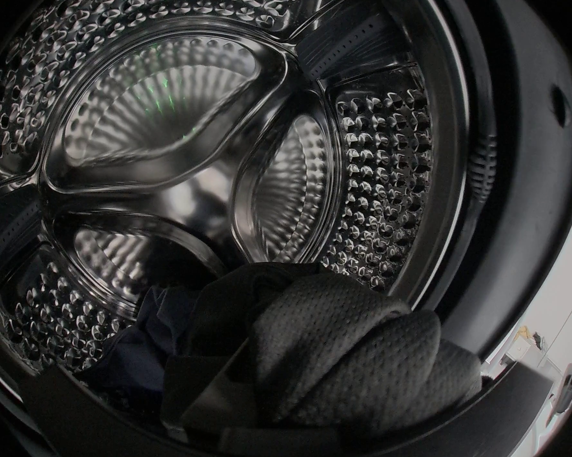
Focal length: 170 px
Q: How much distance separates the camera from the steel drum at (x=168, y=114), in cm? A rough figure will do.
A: Approximately 15cm.
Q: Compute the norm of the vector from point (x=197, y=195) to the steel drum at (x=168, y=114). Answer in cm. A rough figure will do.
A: Approximately 11cm.
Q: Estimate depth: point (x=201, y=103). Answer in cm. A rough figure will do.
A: Approximately 16cm.
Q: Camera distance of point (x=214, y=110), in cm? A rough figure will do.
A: Approximately 17cm.
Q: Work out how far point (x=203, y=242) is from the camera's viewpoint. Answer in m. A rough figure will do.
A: Approximately 0.22m.
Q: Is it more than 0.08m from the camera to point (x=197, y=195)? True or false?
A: True.
